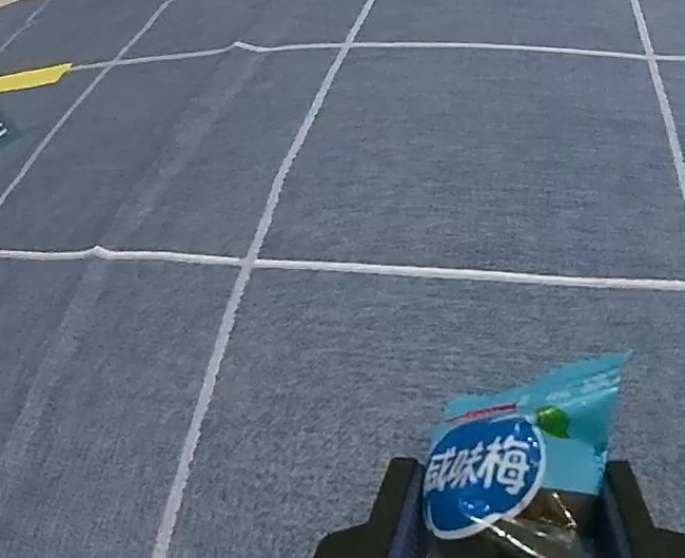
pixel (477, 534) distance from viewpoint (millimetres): 94
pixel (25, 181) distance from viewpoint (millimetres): 237
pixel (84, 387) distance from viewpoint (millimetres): 162
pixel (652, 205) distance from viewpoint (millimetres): 169
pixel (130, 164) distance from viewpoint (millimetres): 228
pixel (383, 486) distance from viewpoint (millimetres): 103
